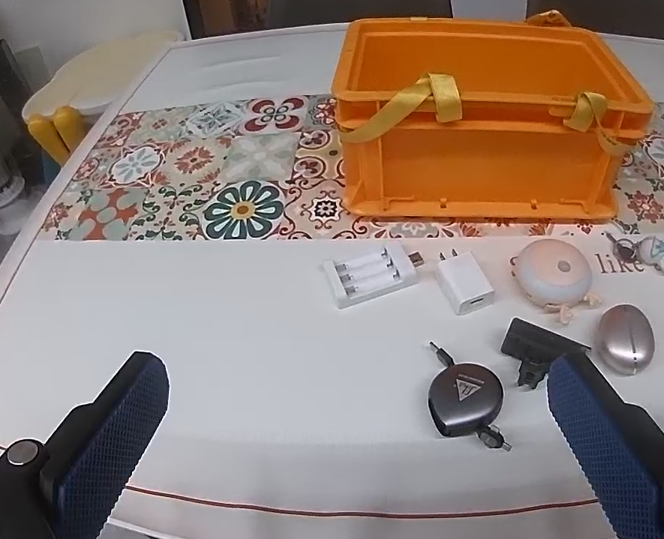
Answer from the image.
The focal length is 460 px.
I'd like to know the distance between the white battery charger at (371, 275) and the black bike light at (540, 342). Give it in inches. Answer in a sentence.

The direct distance between the white battery charger at (371, 275) and the black bike light at (540, 342) works out to 6.4 inches.

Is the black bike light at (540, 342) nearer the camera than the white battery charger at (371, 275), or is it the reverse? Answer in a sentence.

Out of the black bike light at (540, 342) and the white battery charger at (371, 275), closest to the camera is the black bike light.

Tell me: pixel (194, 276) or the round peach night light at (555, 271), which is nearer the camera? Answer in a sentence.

Checking pixel (194, 276) against the round peach night light at (555, 271), the one with less depth is the round peach night light at (555, 271).

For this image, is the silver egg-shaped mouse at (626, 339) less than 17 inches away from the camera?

Yes.

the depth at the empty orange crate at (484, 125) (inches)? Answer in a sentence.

The camera is separated from the empty orange crate at (484, 125) by 14.2 inches.

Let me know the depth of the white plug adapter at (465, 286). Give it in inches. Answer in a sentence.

The white plug adapter at (465, 286) has a depth from the camera of 14.9 inches.

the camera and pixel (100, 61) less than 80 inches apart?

Yes.

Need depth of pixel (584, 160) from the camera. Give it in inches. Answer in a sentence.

From the viewpoint of this photo, pixel (584, 160) is 15.1 inches away.

